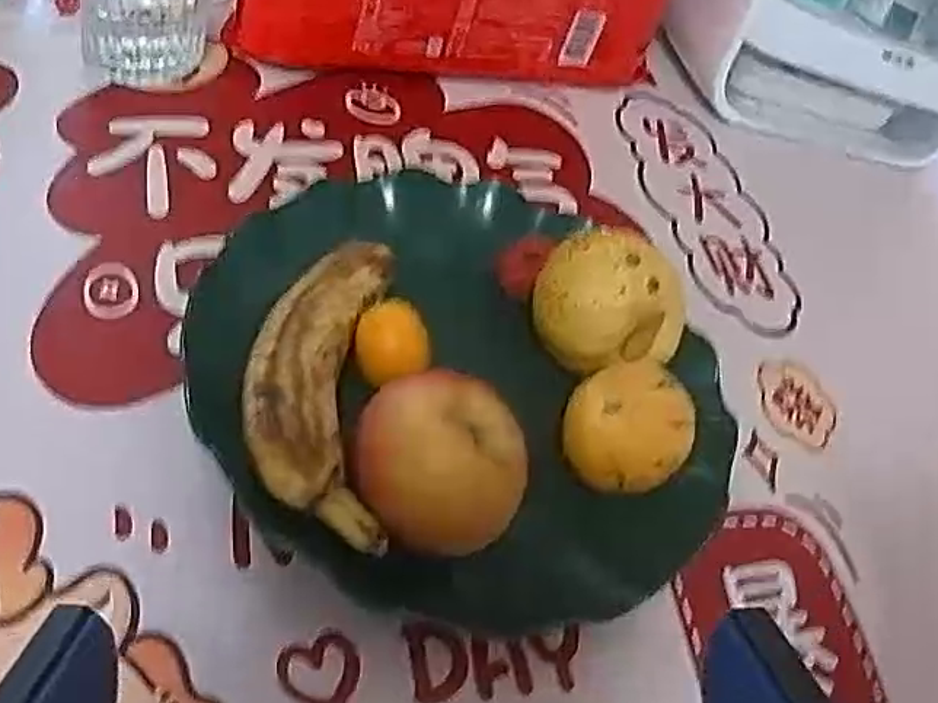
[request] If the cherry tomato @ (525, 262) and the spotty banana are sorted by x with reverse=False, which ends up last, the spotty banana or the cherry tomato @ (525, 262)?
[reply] The cherry tomato
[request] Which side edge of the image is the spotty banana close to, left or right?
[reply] Left
